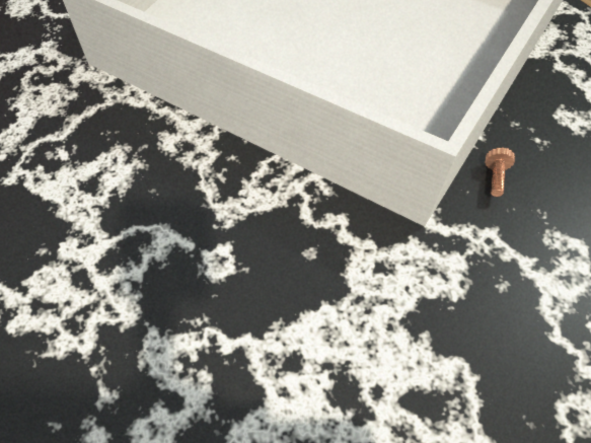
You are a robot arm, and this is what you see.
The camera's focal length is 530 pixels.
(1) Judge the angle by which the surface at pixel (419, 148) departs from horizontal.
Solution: 90°.
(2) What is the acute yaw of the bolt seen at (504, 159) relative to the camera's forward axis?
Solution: 12°.
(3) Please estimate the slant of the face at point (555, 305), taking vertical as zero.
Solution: 90°.
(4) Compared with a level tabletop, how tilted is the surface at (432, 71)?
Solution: 0°.
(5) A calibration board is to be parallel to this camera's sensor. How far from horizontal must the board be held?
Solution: 33°.
